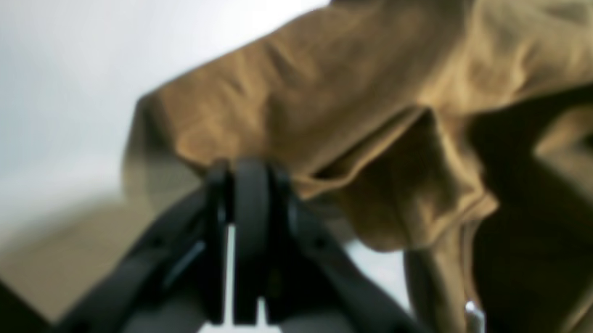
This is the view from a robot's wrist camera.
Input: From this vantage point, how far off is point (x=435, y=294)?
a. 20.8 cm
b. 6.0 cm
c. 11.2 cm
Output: a
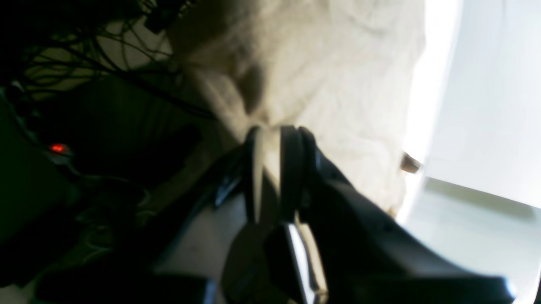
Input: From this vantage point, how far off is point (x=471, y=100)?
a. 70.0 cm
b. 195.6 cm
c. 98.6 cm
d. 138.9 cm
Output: a
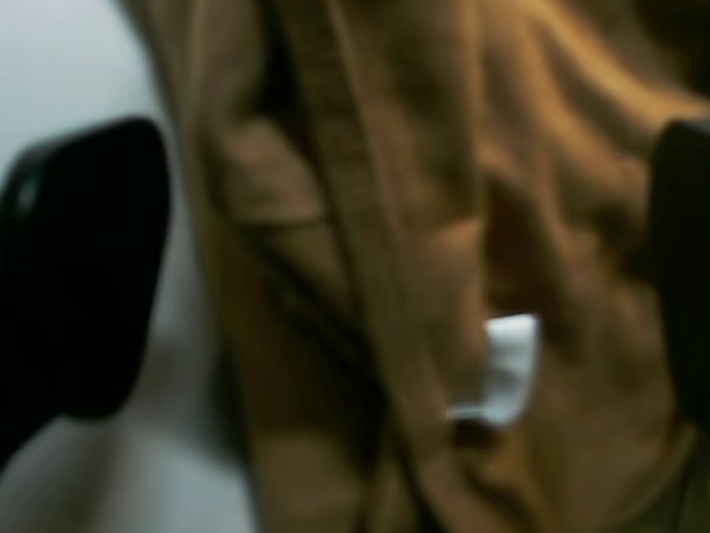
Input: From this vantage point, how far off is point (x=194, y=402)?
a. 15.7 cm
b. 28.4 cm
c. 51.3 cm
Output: a
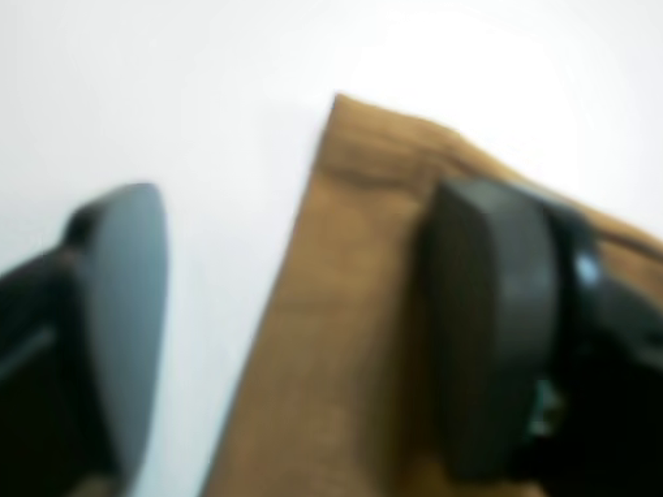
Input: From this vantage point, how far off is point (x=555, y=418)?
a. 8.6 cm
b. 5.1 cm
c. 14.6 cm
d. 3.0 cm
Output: a
